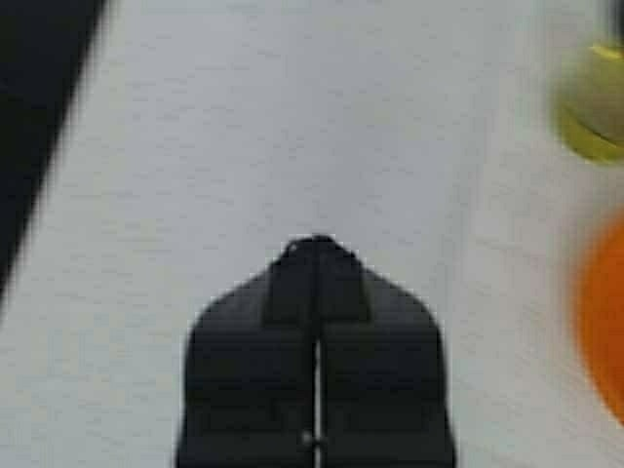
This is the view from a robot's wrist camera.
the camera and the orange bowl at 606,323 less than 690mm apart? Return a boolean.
true
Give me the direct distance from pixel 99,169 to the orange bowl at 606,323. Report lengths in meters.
0.361
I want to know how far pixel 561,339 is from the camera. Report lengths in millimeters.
404
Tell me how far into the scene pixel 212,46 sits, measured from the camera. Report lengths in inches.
18.1
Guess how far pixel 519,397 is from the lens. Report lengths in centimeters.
39.7
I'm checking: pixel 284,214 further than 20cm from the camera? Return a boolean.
true
